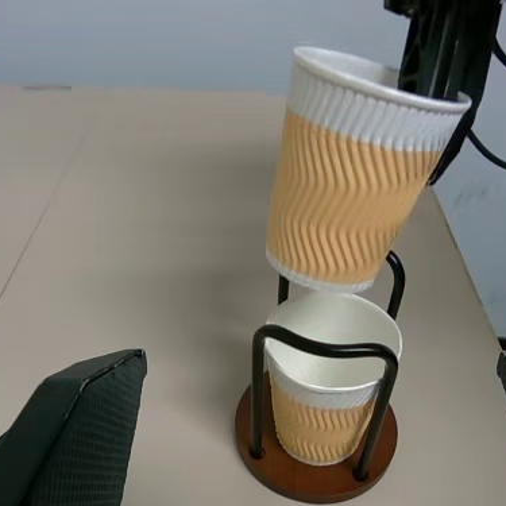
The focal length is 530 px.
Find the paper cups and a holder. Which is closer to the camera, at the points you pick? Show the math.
Paper cups: at (354, 176), depth ≈ 21.2 cm
Holder: at (306, 485), depth ≈ 31.4 cm
Depths: 21.2 < 31.4
Closer to the camera: paper cups
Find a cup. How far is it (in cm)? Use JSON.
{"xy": [325, 390], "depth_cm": 25.6}
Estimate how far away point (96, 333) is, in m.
0.400
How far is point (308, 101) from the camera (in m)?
0.206
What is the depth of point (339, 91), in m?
0.194
